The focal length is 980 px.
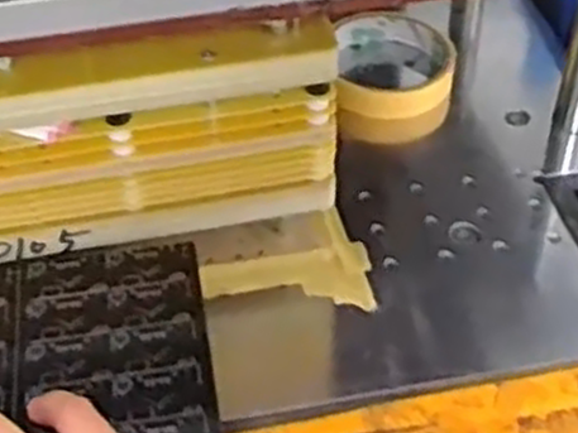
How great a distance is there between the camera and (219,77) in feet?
1.401

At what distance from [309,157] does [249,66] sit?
63 mm

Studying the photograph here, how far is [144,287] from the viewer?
451mm

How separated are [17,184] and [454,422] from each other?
0.226 meters

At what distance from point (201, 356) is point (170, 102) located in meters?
0.112

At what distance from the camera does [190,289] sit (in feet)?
1.478

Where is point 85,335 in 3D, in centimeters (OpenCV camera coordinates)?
(-9.1, 5.2, 43.5)

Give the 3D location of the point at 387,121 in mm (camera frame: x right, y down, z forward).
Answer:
(61, -59, 604)

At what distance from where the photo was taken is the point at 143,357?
42.7cm

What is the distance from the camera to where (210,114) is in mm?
442

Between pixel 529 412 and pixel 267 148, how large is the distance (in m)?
0.169

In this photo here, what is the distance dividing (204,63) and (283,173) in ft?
0.246

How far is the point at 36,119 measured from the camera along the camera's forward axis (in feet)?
1.375

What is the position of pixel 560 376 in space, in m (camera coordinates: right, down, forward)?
(0.125, 0.074, 0.466)

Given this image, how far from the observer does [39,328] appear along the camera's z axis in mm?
436

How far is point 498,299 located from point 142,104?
0.359 meters

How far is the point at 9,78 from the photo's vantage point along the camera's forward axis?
0.418m

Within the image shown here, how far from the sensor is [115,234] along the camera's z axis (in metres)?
0.474
